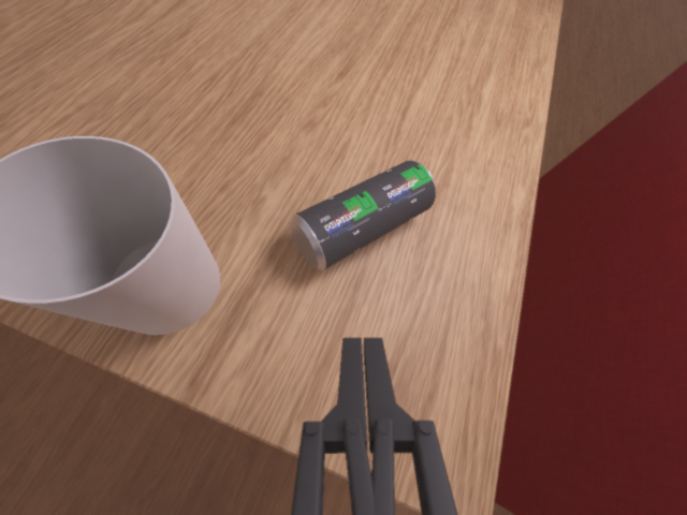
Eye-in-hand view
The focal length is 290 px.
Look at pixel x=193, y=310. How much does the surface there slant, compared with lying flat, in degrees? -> Approx. 88°
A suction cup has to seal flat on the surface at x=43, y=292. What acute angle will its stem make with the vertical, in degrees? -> Approx. 89°
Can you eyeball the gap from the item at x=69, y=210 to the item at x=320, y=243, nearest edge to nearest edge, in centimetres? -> Approx. 7 cm
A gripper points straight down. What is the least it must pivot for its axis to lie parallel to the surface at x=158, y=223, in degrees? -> Approx. 2°
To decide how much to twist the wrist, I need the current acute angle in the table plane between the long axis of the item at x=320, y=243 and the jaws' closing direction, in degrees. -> Approx. 34°
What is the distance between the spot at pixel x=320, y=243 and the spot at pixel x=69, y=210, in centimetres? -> Approx. 16 cm
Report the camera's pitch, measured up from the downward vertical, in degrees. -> Approx. 24°
